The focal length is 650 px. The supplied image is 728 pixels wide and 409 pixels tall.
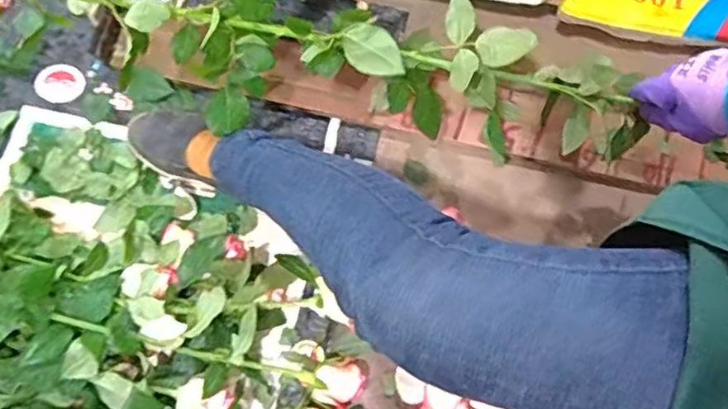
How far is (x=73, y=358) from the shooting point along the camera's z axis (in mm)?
728

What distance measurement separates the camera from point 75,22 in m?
0.871

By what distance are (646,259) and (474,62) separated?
28.3cm

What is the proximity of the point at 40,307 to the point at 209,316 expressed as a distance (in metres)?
0.178

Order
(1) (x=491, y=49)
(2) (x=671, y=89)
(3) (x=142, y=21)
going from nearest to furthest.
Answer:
(2) (x=671, y=89)
(1) (x=491, y=49)
(3) (x=142, y=21)

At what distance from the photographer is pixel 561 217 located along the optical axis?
769 millimetres

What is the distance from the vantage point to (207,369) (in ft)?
2.381

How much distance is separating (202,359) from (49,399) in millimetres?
175

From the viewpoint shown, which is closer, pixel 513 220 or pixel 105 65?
pixel 513 220

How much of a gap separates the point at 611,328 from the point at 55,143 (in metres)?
0.717

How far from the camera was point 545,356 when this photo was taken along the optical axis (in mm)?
389

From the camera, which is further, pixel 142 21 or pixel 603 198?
pixel 603 198

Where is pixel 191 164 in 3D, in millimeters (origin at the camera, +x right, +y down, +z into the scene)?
(-192, -46, 745)

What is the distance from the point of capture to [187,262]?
0.767 metres

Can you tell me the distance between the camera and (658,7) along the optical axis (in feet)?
2.345

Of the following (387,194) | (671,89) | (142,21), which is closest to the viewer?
(387,194)

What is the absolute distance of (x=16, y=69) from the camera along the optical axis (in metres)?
0.873

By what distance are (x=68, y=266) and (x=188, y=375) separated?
0.196m

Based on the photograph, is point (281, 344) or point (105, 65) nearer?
point (281, 344)

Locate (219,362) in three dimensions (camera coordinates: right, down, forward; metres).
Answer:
(-0.153, 0.168, 0.720)

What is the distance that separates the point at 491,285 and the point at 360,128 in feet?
1.500

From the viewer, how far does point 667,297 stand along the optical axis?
39.5 cm

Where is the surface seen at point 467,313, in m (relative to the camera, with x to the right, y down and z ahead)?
(0.063, 0.066, 0.390)
